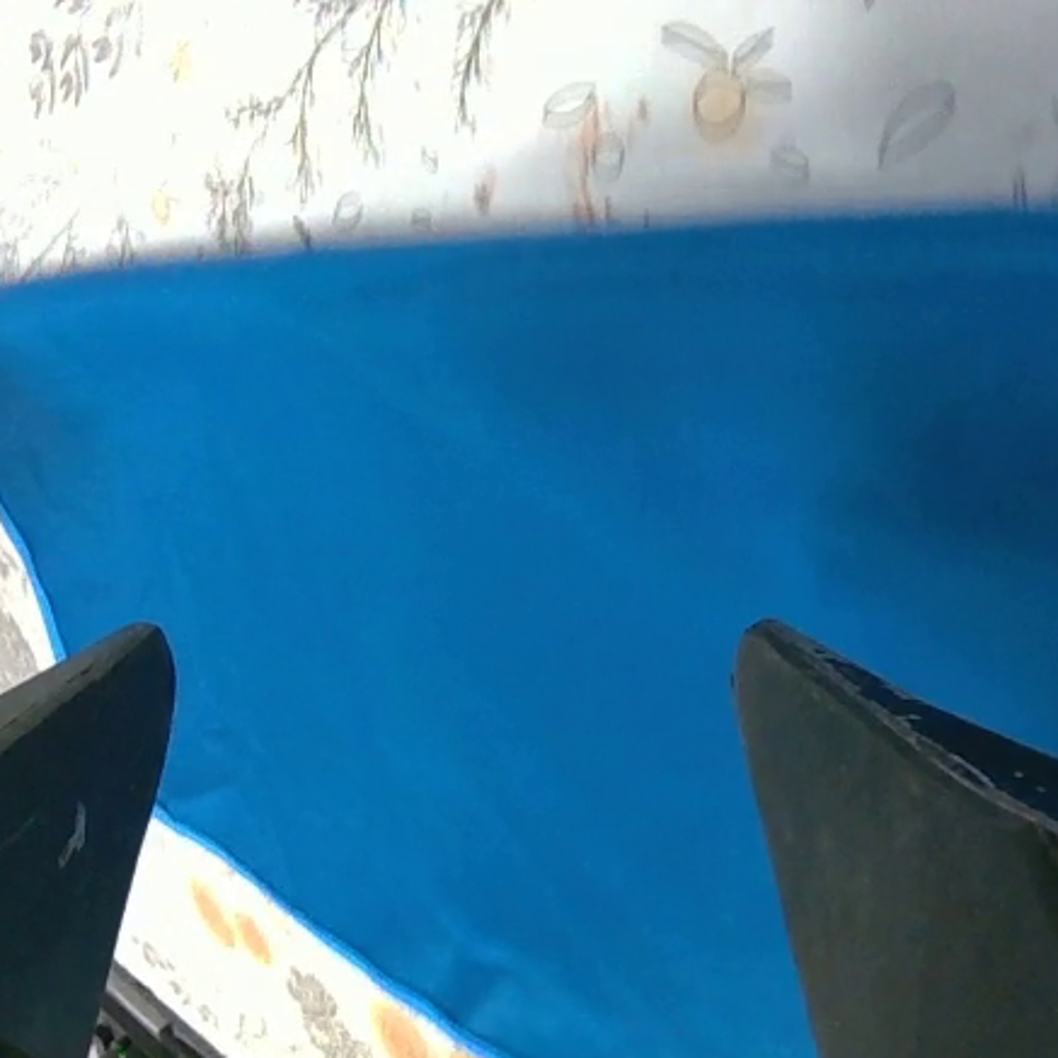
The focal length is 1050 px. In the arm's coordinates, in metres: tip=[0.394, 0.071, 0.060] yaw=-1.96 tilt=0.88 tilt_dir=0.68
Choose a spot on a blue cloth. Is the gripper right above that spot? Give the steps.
Blue cloth: at (1035, 449)
Spot straight below the gripper: (680, 514)
Offset right in the picture ≈ 0.052 m
Offset up in the picture ≈ 0.030 m
Picture right, in the arm's axes = (cos(yaw), sin(yaw)) = (cos(-1.96), sin(-1.96)) = (-0.379, -0.925)
Picture up, in the arm's axes = (-sin(yaw), cos(yaw)) = (0.925, -0.379)
Move = offset right * picture right + offset up * picture up = 0.052 * (-0.379, -0.925) + 0.030 * (0.925, -0.379) = (0.008, -0.059) m
Goal = tip + move = (0.394, 0.071) + (0.008, -0.059) = (0.402, 0.012) m
Distance to move = sqrt(0.008^2 + (-0.059)^2) = 0.060 m
Lined up (within 0.02 m)? 0.060 >= 0.02, so no
